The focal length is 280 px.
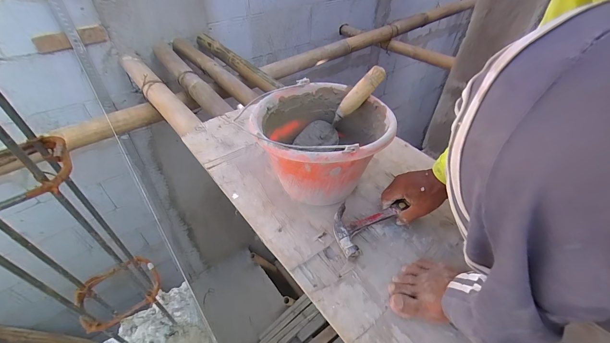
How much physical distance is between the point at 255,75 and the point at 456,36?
2.198 m

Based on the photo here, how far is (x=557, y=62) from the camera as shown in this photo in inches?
4.67

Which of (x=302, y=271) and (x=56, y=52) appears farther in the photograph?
(x=56, y=52)

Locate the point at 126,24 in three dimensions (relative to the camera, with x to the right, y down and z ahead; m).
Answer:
(-0.742, -0.610, 1.159)

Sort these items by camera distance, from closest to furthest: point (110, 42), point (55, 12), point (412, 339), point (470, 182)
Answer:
point (470, 182), point (412, 339), point (55, 12), point (110, 42)

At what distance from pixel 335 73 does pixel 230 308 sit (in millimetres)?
1908

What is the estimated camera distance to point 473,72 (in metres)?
0.682

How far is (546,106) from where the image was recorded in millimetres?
118

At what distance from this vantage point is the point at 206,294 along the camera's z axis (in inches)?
86.26

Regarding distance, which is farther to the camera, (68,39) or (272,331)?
(272,331)

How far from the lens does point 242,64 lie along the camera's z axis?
1.071 m

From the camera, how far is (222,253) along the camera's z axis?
2.376m

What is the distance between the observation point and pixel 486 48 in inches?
25.45

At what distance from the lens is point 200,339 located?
502 mm

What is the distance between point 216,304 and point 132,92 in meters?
1.621

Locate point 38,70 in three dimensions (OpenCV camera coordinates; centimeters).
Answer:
(-100.4, -37.9, 104.8)

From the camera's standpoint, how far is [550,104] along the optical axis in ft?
0.384

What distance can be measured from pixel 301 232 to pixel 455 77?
1.830 feet

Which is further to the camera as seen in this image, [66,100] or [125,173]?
[125,173]

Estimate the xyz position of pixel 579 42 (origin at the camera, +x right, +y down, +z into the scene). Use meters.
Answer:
(0.115, -0.054, 0.117)

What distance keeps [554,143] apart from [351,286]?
37.0cm

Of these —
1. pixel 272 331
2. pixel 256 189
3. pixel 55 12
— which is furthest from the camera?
pixel 272 331

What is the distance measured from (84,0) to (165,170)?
84.9 centimetres
